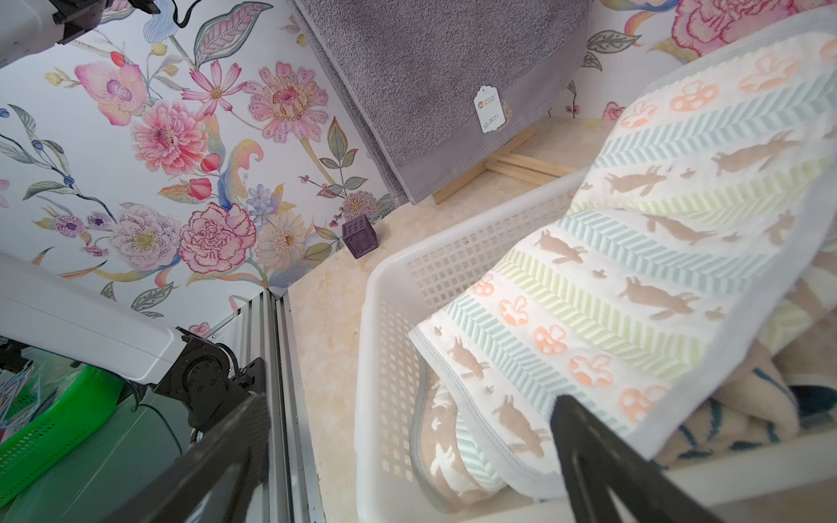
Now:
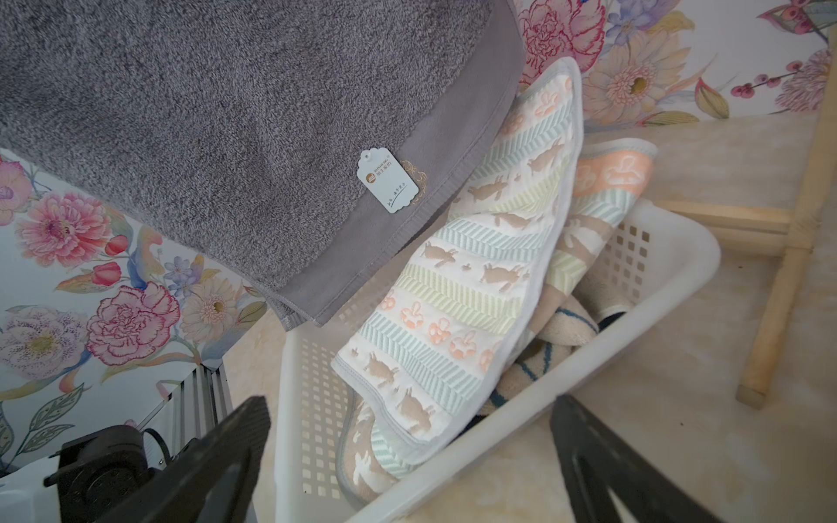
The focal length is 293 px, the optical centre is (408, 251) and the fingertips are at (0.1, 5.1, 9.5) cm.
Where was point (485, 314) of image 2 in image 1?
[625, 339]
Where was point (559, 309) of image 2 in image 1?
[755, 369]
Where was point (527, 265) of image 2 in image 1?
[711, 299]
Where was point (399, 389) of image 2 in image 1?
[493, 390]
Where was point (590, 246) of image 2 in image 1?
[825, 297]
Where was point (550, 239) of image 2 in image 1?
[775, 276]
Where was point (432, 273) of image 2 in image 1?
[547, 268]
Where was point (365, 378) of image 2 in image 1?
[447, 362]
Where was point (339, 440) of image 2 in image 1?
[413, 419]
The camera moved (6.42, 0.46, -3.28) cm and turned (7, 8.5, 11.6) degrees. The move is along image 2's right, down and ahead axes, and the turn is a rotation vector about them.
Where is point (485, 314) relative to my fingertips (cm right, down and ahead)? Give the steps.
In image 1: (625, 339)
Lens distortion: small
Corrected for the turn = (625, 339) rotated by (-7, -8.5, -11.6) degrees = (585, 330)
Shift in x = 585 - 485 = 100 px
Pixels from centre = 585 - 408 = 177 px
Depth = (focal length · move right - pixels from centre · move ahead) / shift = (293 · 6.42 - 177 · (-3.28)) / 100 = (1881.06 - (-580.56)) / 100 = 2461.62 / 100 = 24.6 cm
Right of the camera ≈ 6.5 cm
Down from the camera ≈ 4.9 cm
From the fingertips = (right, down, depth) - fingertips = (6.5, 4.9, 24.6) - (0.1, 5.1, 9.5) = (6.4, -0.2, 15.1) cm
Between the fingers? no
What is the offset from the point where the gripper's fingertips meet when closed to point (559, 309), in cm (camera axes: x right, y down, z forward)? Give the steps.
In image 1: (755, 369)
Lens distortion: small
Corrected for the turn = (755, 369) rotated by (-7, -8.5, -11.6) degrees = (693, 329)
Shift in x = 693 - 559 = 134 px
Pixels from centre = 693 - 408 = 285 px
Depth = (focal length · move right - pixels from centre · move ahead) / shift = (293 · 6.42 - 285 · (-3.28)) / 134 = (1881.06 - (-934.8)) / 134 = 2815.86 / 134 = 21.0 cm
Right of the camera ≈ 10.9 cm
Down from the camera ≈ 3.9 cm
From the fingertips = (right, down, depth) - fingertips = (10.9, 3.9, 21.0) - (0.1, 5.1, 9.5) = (10.8, -1.2, 11.5) cm
Between the fingers? no
